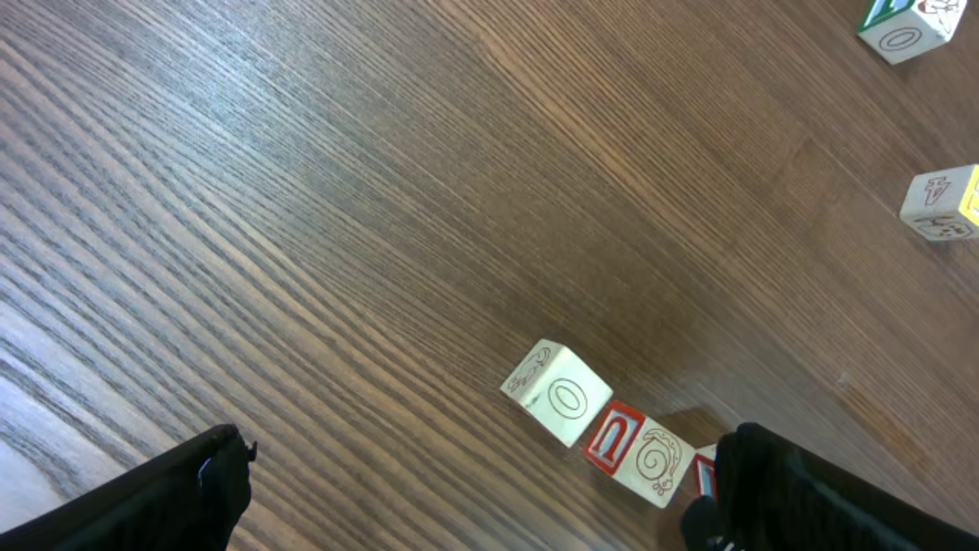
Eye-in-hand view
jaw tip to the oval-marked cube located at 909,25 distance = 324 millimeters
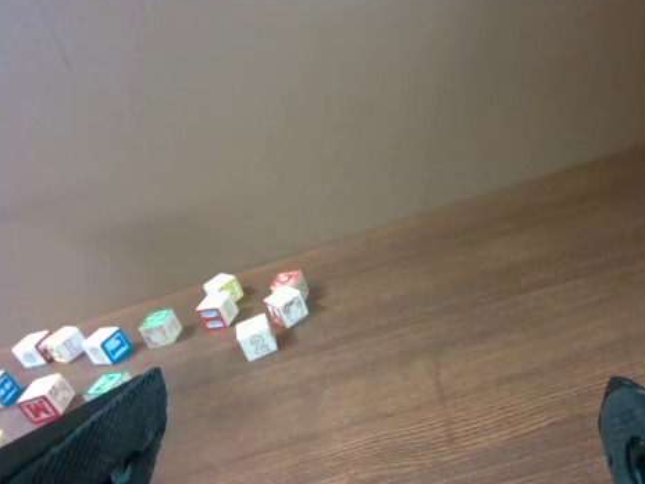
jaw tip to the oval-marked cube located at 216,309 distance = 447 millimeters
